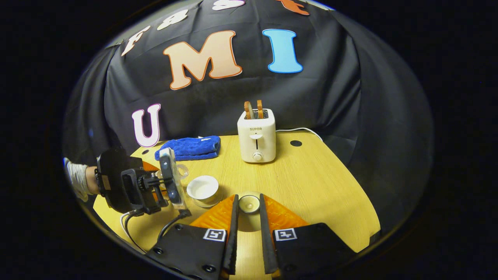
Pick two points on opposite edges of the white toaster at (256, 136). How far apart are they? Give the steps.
True span ≈ 11.8 cm
Edge pixels: (239, 138), (275, 134)
Span in the image = √((275 - 239)² + (138 - 134)²) = 36 px
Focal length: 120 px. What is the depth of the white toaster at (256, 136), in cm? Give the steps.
Depth = focal length · true span / span in the image = 120 · 11.8 / 36 = 39.3 cm
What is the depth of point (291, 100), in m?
0.544
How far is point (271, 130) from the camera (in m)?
0.377
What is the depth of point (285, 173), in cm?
37.9
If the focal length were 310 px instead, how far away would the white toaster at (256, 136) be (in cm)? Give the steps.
Depth = focal length · true span / span in the image = 310 · 11.8 / 36 = 101.6 cm
